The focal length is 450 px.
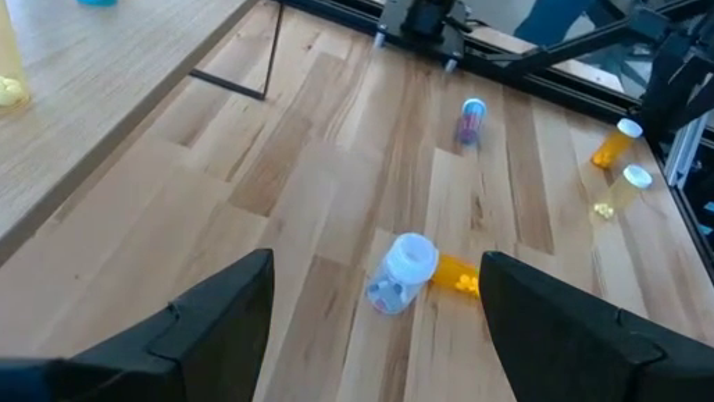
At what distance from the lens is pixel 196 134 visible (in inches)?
16.32

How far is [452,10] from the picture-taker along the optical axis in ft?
2.06

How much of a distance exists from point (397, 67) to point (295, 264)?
356mm

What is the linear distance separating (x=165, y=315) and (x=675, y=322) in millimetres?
494

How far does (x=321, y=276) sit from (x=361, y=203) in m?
0.09

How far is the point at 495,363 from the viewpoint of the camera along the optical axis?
1.125ft

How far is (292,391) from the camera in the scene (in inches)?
11.29

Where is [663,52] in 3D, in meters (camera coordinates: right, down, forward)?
(0.359, -0.175, 0.530)

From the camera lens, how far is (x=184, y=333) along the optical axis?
0.06m

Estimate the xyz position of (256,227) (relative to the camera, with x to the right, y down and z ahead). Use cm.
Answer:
(-8.2, 2.1, 36.3)

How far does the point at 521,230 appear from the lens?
0.45m

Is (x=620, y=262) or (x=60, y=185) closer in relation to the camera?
(x=60, y=185)

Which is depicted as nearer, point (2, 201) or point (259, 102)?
point (2, 201)

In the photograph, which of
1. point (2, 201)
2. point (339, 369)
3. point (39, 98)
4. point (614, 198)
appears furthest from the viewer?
point (614, 198)

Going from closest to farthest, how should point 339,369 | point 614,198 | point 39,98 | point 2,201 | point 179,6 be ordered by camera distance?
point 2,201
point 39,98
point 179,6
point 339,369
point 614,198

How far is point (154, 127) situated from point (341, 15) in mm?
343

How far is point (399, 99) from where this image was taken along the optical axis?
55.0 cm

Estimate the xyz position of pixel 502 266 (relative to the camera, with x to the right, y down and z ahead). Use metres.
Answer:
(0.031, 0.014, 0.097)

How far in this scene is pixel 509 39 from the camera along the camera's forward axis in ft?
2.39

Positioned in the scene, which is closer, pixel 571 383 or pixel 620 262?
pixel 571 383

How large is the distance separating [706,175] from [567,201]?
13.28 inches

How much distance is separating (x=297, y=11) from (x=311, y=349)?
0.49m

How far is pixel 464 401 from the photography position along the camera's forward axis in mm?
316
